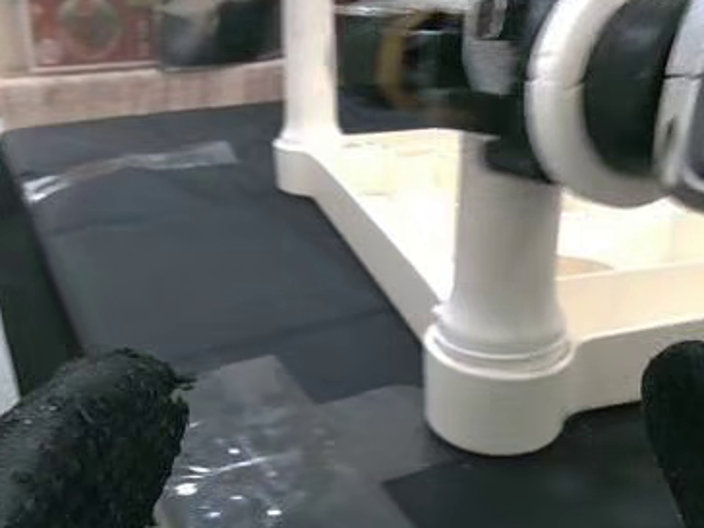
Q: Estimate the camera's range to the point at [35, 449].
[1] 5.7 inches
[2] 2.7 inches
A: 2
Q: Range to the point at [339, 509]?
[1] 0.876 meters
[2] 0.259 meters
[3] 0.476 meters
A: 2
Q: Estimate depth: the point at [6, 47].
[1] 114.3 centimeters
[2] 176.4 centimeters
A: 1
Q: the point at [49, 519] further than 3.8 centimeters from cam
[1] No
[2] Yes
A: 2
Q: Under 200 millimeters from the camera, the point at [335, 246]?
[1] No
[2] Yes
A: 1
